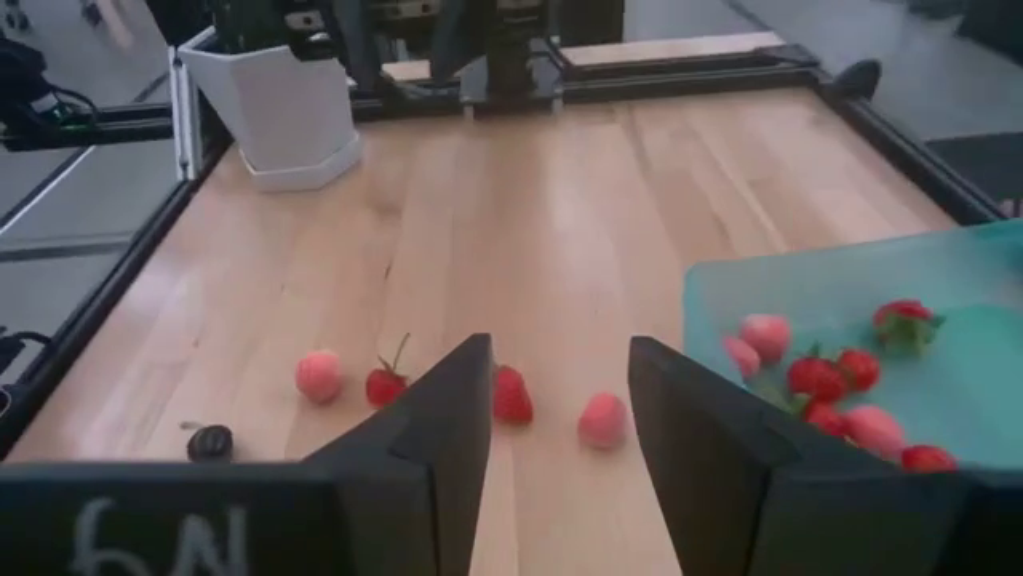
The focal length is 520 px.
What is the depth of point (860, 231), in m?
0.435
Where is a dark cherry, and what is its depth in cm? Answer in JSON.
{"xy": [211, 445], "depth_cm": 30.7}
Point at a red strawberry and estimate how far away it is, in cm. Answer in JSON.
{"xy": [513, 405], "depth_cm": 31.4}
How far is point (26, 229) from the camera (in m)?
2.022
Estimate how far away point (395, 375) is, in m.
0.338
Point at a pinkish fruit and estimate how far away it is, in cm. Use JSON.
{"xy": [764, 333], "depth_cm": 32.8}
